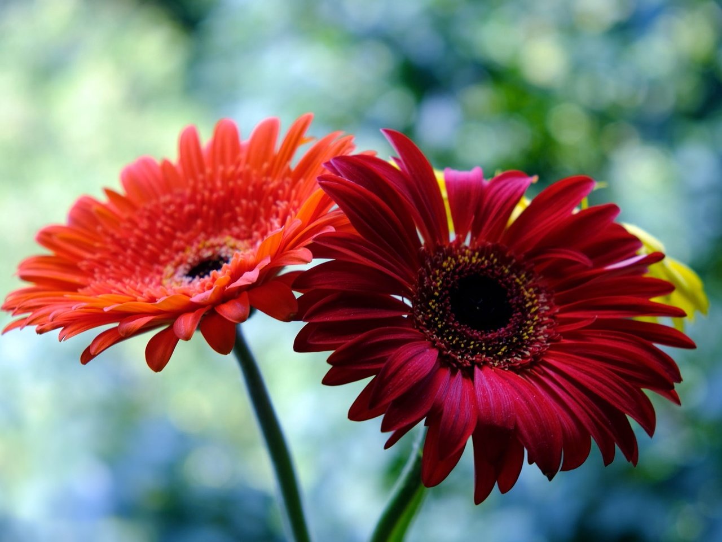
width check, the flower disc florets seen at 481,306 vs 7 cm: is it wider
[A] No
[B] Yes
[A]
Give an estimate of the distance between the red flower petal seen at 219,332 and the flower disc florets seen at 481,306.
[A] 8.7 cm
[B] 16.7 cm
[A]
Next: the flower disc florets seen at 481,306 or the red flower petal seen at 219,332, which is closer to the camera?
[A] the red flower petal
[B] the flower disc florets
[A]
